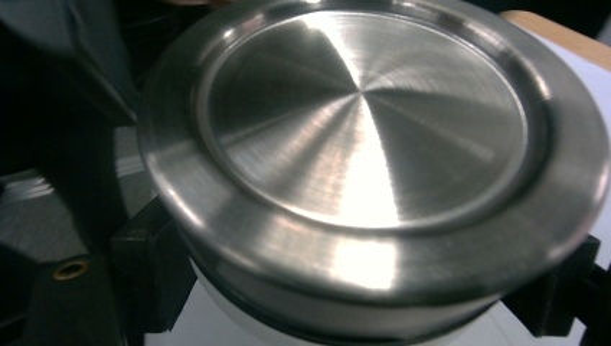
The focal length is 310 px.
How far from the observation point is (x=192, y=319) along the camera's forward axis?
7.68 inches

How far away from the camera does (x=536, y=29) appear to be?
1.575 feet

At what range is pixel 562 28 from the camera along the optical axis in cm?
48.9

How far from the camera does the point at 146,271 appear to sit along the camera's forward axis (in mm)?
71

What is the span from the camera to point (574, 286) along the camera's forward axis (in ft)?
0.24

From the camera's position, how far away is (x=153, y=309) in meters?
0.08

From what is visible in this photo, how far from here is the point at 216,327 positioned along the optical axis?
0.19m

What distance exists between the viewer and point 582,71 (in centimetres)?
36.5

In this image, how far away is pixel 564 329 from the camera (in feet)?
0.27
